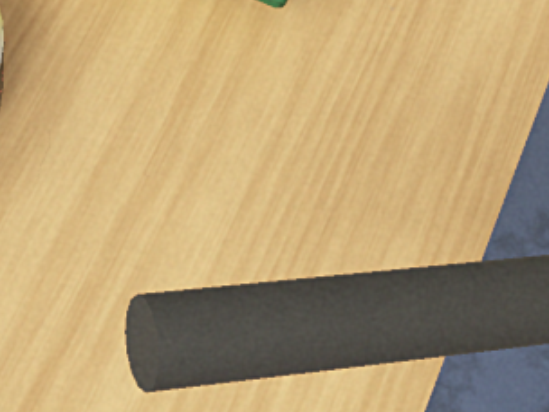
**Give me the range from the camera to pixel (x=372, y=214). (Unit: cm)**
Pixel (x=372, y=214) sits about 53.0 centimeters away.

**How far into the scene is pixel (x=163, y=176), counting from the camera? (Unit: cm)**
I'd estimate 52.5 centimeters.

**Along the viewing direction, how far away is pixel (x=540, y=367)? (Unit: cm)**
51.5 centimeters or so.

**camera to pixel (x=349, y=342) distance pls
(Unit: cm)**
38.4 centimeters or so.

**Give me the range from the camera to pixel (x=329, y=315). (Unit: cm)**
Estimated at 38.1 centimeters.

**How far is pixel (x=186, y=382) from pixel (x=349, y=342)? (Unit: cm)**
~3.9 centimeters

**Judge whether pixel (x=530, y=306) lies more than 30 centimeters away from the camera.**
Yes.

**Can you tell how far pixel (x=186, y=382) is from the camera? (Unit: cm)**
Its depth is about 37.2 centimeters.

